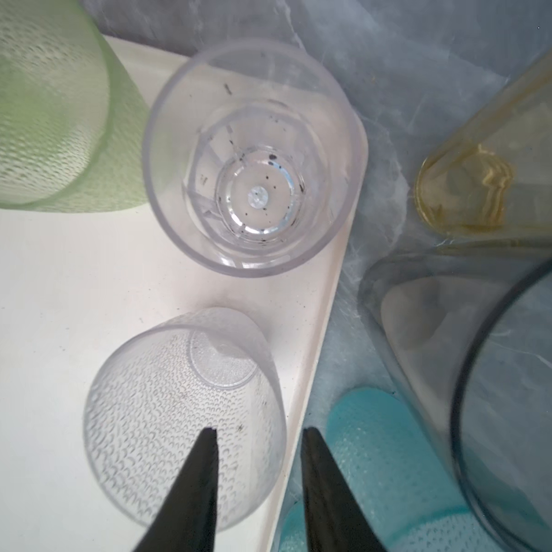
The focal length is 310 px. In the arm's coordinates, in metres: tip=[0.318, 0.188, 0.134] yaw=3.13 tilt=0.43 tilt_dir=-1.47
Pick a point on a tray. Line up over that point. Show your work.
Tray: pixel (34, 292)
Spot straight below the gripper: (270, 338)
Offset right in the picture: about -0.163 m
Offset up in the picture: about 0.030 m
Picture right, in the arm's axes = (cos(yaw), sin(yaw)) = (cos(3.13), sin(3.13)) = (-1.000, 0.012)
Picture up, in the arm's axes = (-sin(yaw), cos(yaw)) = (-0.012, -1.000)
Move = offset right * picture right + offset up * picture up = -0.163 * (-1.000, 0.012) + 0.030 * (-0.012, -1.000) = (0.163, -0.032) m
Target = tip + move = (0.318, 0.188) + (0.163, -0.032) = (0.481, 0.156) m
Length of the move = sqrt(0.163^2 + (-0.032)^2) = 0.166 m
Lined up before moving (within 0.02 m)? 0.166 >= 0.02, so no
